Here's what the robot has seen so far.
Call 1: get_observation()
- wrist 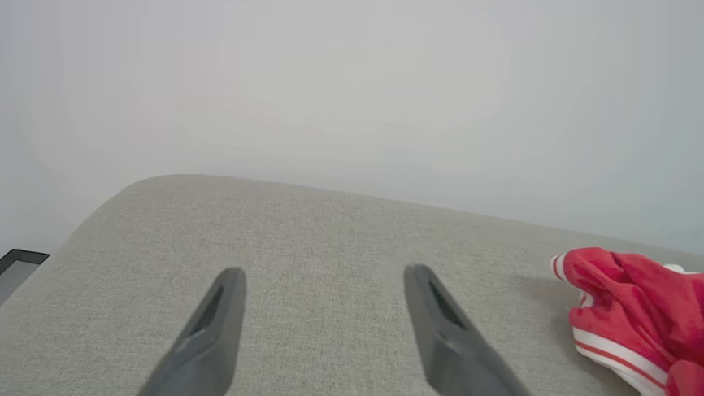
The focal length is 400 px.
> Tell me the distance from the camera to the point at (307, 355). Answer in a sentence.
The estimated depth of the point at (307, 355) from the camera is 0.271 m.
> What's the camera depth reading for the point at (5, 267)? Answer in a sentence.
The point at (5, 267) lies at roughly 0.793 m from the camera.
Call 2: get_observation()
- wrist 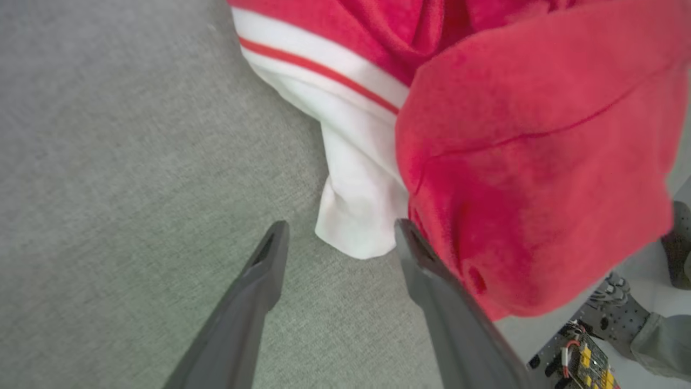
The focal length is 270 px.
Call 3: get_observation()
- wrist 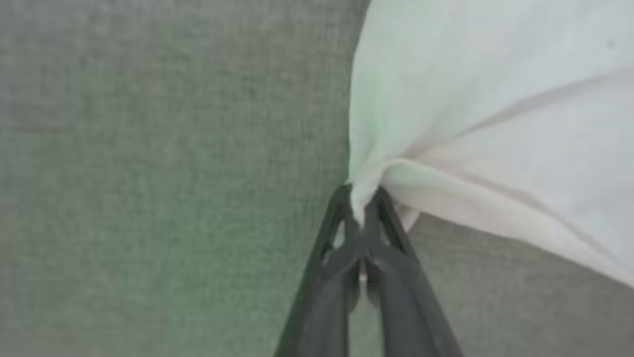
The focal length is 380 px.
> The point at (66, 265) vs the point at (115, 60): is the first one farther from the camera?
yes
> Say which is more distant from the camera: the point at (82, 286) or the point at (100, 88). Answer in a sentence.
Measured from the camera, the farther of the point at (82, 286) and the point at (100, 88) is the point at (82, 286).
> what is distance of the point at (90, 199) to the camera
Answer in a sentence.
The point at (90, 199) has a depth from the camera of 0.112 m.
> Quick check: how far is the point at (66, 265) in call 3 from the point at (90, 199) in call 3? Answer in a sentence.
Between the point at (66, 265) in call 3 and the point at (90, 199) in call 3, the distance is 0.024 m.
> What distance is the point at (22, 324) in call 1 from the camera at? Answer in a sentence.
The point at (22, 324) in call 1 lies at roughly 0.272 m from the camera.
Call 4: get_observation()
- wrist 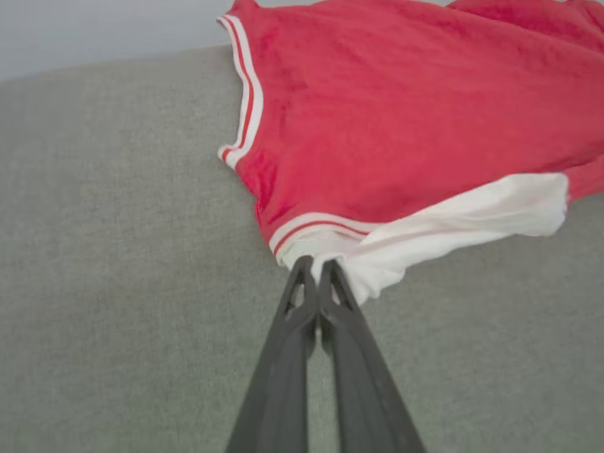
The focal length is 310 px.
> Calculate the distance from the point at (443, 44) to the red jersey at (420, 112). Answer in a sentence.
Measured point to point, the point at (443, 44) and the red jersey at (420, 112) are 0.091 m apart.
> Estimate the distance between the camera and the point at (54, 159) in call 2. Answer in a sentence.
The point at (54, 159) in call 2 is at a depth of 0.123 m.
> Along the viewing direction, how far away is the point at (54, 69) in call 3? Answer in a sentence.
The point at (54, 69) in call 3 sits 0.099 m from the camera.
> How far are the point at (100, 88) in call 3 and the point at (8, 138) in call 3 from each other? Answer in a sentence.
The 3D distance between the point at (100, 88) in call 3 and the point at (8, 138) in call 3 comes to 0.030 m.
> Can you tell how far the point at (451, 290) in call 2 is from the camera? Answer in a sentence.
The point at (451, 290) in call 2 is at a depth of 0.068 m.
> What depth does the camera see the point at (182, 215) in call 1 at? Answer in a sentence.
The picture puts the point at (182, 215) in call 1 at a depth of 0.412 m.
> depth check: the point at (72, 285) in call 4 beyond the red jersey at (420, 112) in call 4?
no
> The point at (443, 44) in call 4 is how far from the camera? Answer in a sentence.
Measured from the camera, the point at (443, 44) in call 4 is 0.275 m away.
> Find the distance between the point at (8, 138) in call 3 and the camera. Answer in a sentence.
The point at (8, 138) in call 3 appears at a camera distance of 0.107 m.
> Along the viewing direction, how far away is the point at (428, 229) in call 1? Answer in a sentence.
The point at (428, 229) in call 1 has a depth from the camera of 0.438 m.
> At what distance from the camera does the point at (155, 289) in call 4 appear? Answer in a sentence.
Measured from the camera, the point at (155, 289) in call 4 is 0.199 m away.
